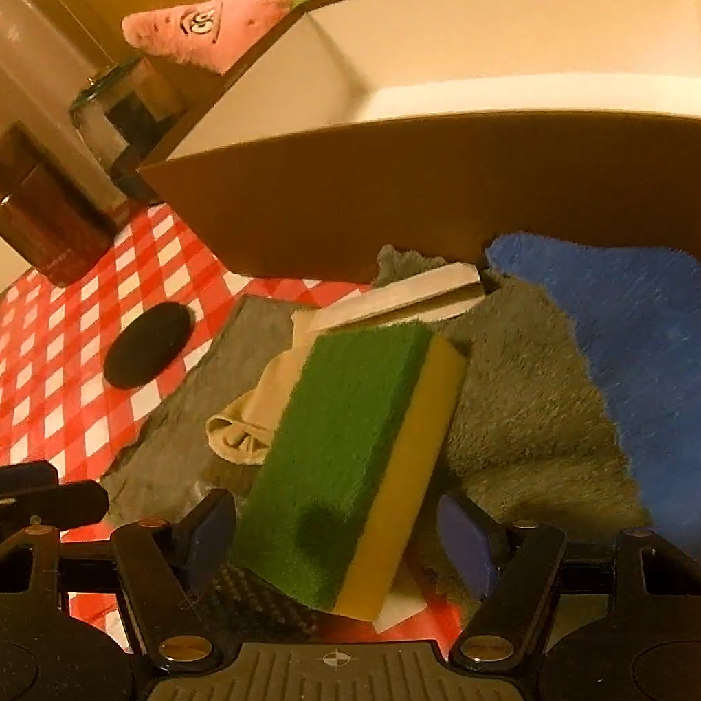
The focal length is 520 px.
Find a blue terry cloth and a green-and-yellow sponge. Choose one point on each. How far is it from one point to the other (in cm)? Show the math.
Blue terry cloth: pixel (647, 325), depth ≈ 15.7 cm
Green-and-yellow sponge: pixel (338, 492), depth ≈ 17.4 cm
Offset in the image plane ≈ 12.3 cm
Depth offset = 17.4 - 15.7 = 1.7 cm
Straight-line distance = √(offset in the image plane² + depth offset²) = √(12.3² + 1.7²) = 12.4 cm
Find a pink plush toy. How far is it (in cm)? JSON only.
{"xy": [212, 33], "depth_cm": 44.7}
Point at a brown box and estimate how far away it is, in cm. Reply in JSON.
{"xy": [556, 92], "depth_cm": 33.0}
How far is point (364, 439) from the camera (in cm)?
17.8
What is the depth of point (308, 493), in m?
0.185
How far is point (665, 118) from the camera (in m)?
0.125
